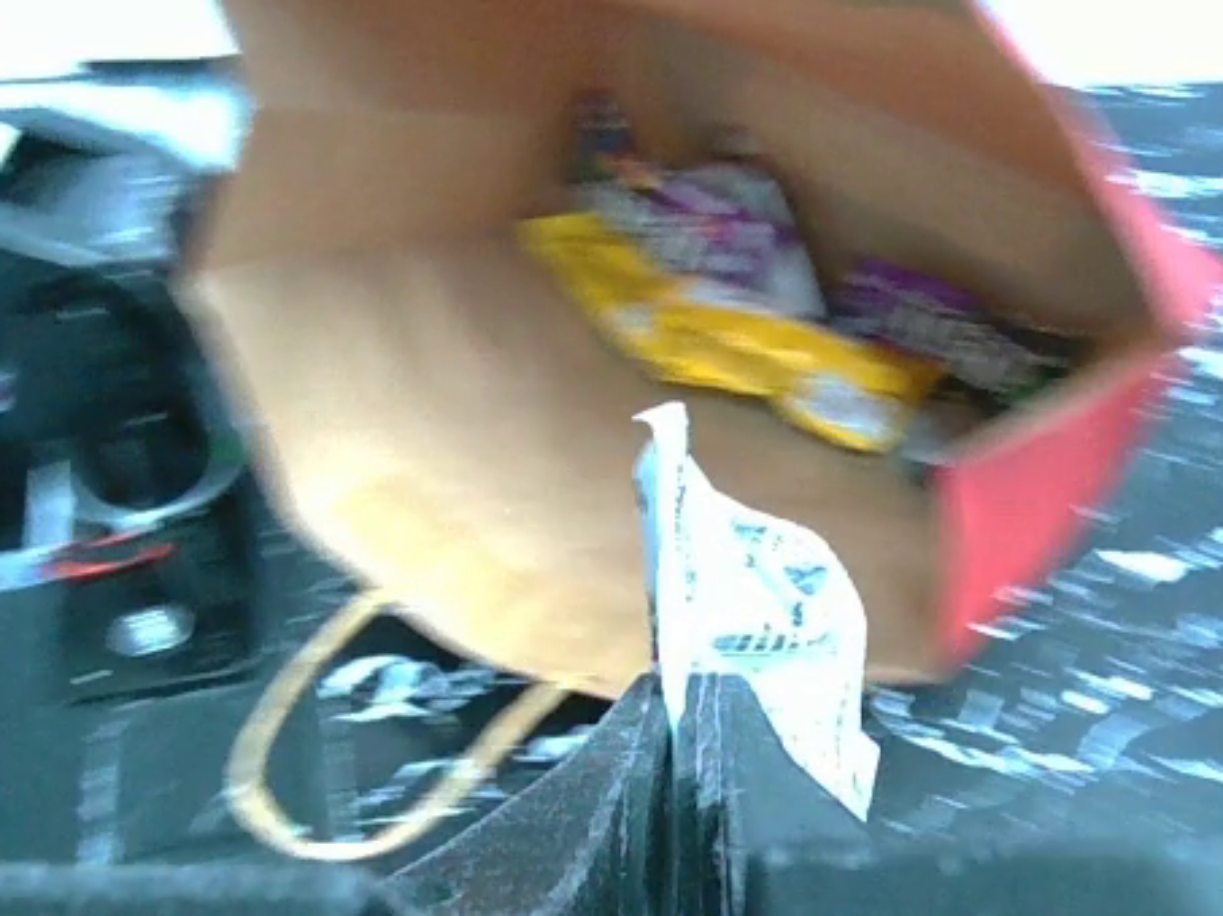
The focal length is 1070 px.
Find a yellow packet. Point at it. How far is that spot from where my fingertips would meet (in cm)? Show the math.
Where the fingertips would meet: pixel (683, 692), depth ≈ 14.9 cm
Yellow packet: pixel (851, 393), depth ≈ 47.1 cm
Forward = object depth − fingertip depth = 47.1 − 14.9 = 32.2 cm
Right of the fingertips ≈ 5.7 cm
Down from the fingertips ≈ -9.6 cm
Straight-line distance = √(forward² + right² + down²) = √(32.2² + 5.7² + (-9.6)²) = 34.1 cm
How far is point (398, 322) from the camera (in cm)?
40.8
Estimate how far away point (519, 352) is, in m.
0.455
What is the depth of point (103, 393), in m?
0.343
